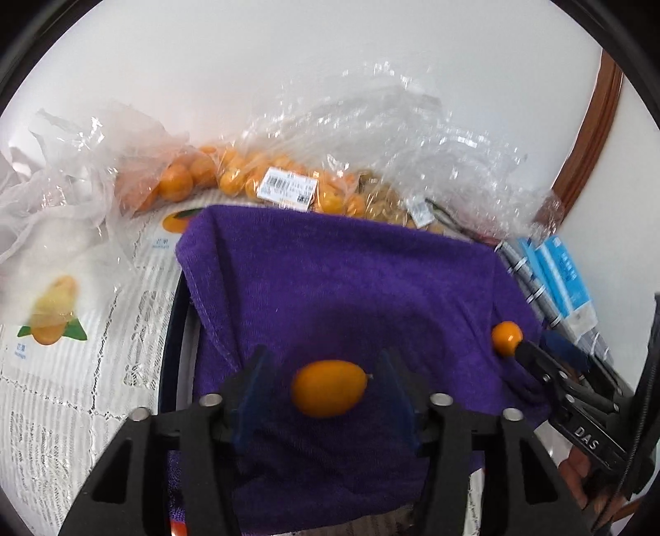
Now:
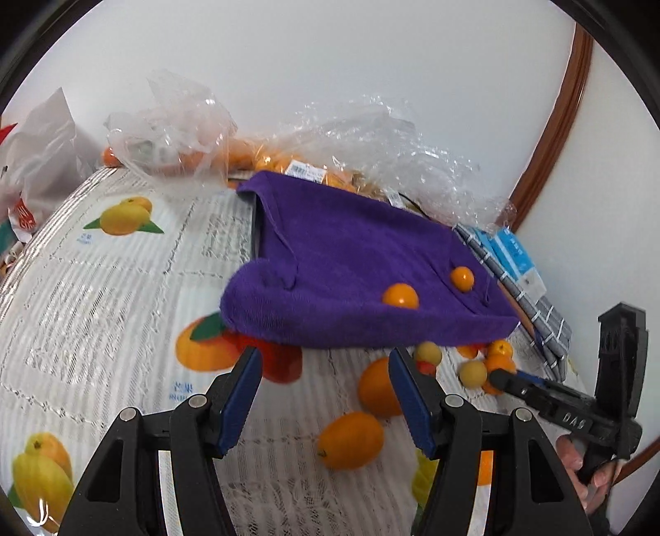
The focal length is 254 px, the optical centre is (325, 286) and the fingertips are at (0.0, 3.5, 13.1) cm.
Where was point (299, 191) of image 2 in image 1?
[269, 230]
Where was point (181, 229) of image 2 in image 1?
[104, 332]
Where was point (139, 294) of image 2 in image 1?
[73, 440]
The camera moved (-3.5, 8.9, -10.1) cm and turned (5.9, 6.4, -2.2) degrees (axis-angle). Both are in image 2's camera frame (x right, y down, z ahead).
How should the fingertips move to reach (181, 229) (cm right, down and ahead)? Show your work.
Match in image 1: (104, 332)
Lens distortion: too large to triangulate
Estimated depth ≈ 20.6 cm
Right of the camera ≈ -13.5 cm
Down from the camera ≈ -5.3 cm
From the fingertips = (right, down, depth) - fingertips = (-13.5, -5.3, 20.6) - (0.0, 3.5, 13.1) = (-13.5, -8.8, 7.5) cm
Would closing now pinch that exact spot? no
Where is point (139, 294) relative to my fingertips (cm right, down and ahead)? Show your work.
Match in image 1: (73, 440)
Lens distortion: too large to triangulate
Estimated depth ≈ 14.5 cm
Right of the camera ≈ -13.2 cm
Down from the camera ≈ 0.5 cm
From the fingertips = (right, down, depth) - fingertips = (-13.2, 0.5, 14.5) - (0.0, 3.5, 13.1) = (-13.2, -3.0, 1.4) cm
Would closing now pinch that exact spot? no
